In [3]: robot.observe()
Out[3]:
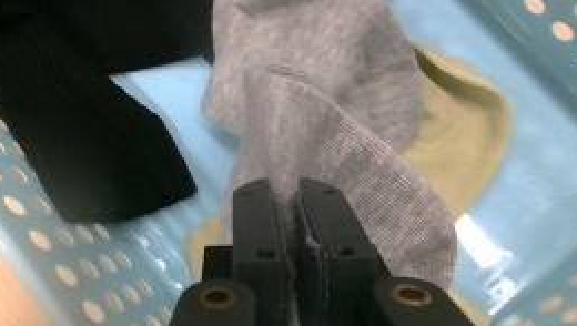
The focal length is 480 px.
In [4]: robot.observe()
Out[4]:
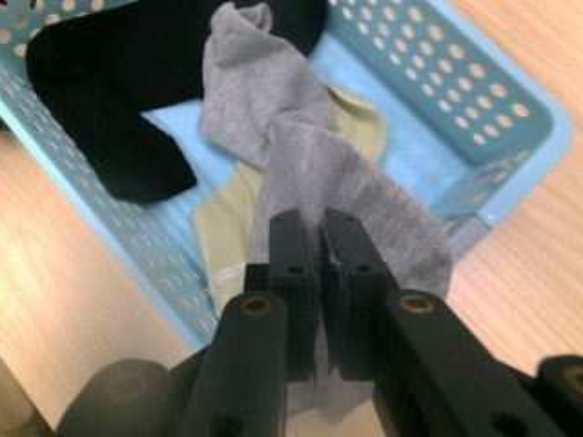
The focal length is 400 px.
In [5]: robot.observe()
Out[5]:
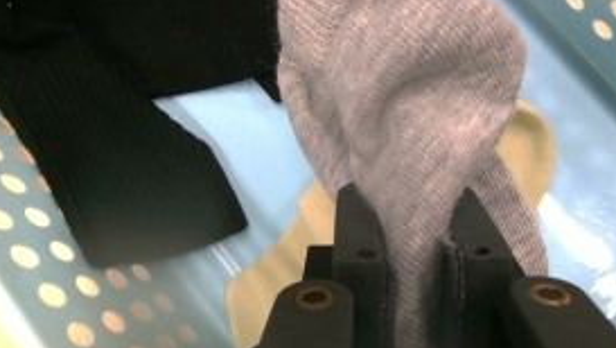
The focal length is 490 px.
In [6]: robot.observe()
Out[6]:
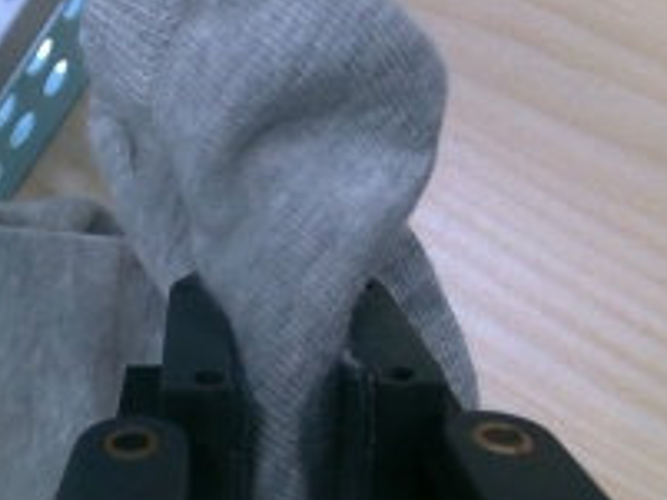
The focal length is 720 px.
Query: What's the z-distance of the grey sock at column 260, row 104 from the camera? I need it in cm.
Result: I'd estimate 7.8 centimetres.
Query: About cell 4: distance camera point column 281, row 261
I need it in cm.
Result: 8.2 centimetres.
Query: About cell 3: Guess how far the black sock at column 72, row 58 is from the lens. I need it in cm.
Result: I'd estimate 21.5 centimetres.
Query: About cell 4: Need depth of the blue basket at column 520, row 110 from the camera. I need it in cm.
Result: Approximately 20.8 centimetres.
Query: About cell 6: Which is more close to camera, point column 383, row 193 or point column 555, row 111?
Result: Point column 383, row 193, by the look of it.
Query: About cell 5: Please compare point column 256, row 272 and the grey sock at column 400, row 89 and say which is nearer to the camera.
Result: The grey sock at column 400, row 89 is the nearer one.
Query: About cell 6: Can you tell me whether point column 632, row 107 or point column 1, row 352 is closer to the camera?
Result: Point column 1, row 352.
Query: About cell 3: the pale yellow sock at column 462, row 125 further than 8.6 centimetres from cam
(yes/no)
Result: Yes
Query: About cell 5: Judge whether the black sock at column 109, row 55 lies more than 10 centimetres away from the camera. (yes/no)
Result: Yes
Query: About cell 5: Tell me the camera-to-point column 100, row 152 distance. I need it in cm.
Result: 20.4 centimetres or so.
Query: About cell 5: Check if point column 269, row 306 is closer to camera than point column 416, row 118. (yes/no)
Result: No
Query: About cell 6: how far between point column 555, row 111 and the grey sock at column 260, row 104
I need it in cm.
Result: approx 14.1 centimetres
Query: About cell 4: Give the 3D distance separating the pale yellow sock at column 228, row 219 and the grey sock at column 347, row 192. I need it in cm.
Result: My estimate is 16.7 centimetres.
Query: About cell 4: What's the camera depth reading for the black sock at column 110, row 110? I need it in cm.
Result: Close to 27.6 centimetres.
